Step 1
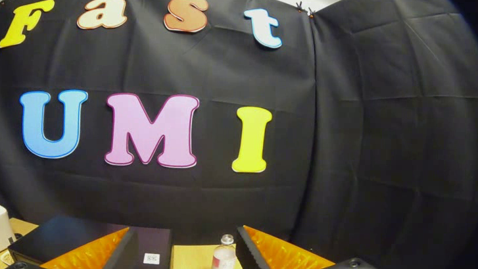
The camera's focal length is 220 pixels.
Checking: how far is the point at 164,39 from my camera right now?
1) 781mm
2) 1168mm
1)
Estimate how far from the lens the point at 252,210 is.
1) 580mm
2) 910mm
2)
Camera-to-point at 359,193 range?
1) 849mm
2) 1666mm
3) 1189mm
1)
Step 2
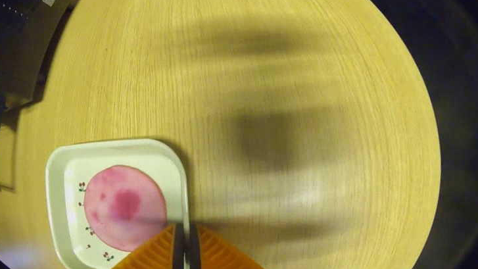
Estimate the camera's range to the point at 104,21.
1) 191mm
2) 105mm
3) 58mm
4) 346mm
1)
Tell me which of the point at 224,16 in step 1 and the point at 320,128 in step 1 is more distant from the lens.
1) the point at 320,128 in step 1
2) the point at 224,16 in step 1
1)
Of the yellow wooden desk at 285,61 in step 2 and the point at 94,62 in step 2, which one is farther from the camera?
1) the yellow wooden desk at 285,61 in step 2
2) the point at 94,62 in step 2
2)
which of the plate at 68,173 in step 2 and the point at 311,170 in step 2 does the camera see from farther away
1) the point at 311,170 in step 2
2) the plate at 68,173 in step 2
2)
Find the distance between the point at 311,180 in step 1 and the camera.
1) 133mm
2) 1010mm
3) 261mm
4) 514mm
2)
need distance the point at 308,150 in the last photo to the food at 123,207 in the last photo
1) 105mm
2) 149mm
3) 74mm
2)
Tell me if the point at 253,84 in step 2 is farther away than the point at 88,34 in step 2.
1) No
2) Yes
1)
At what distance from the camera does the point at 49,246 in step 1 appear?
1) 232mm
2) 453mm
1)
